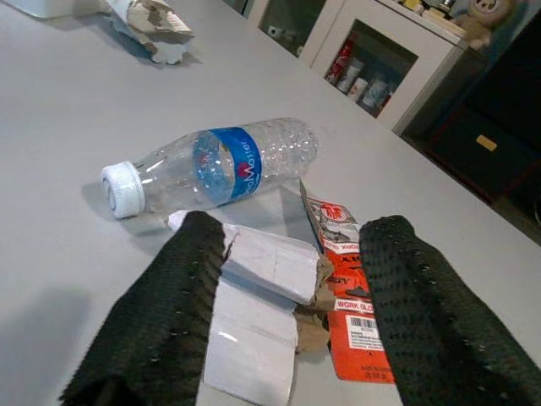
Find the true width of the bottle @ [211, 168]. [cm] 4.9
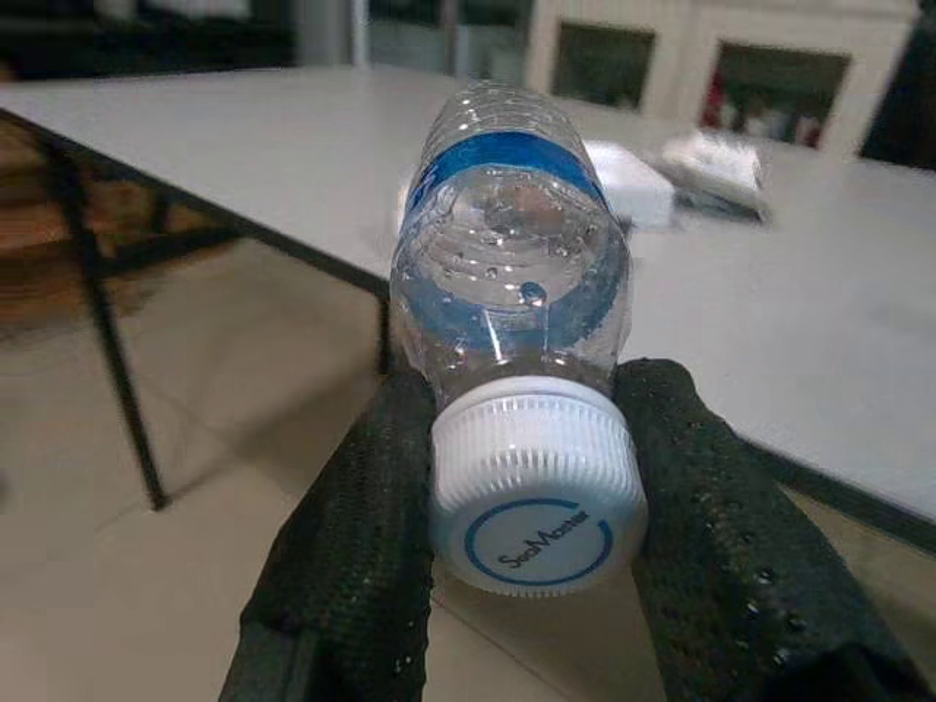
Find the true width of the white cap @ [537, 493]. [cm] 2.5
